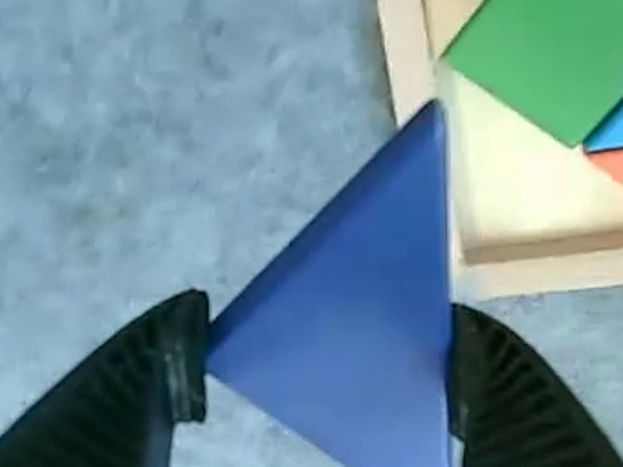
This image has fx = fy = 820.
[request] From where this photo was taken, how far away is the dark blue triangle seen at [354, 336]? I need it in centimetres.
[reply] 11.5 centimetres.
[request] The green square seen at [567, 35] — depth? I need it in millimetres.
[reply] 164 millimetres.
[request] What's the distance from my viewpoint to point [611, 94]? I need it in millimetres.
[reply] 169 millimetres.
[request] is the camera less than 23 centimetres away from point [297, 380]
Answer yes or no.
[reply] Yes.
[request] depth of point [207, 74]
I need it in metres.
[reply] 0.184 metres.
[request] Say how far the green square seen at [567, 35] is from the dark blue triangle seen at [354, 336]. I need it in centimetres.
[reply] 8.5 centimetres.
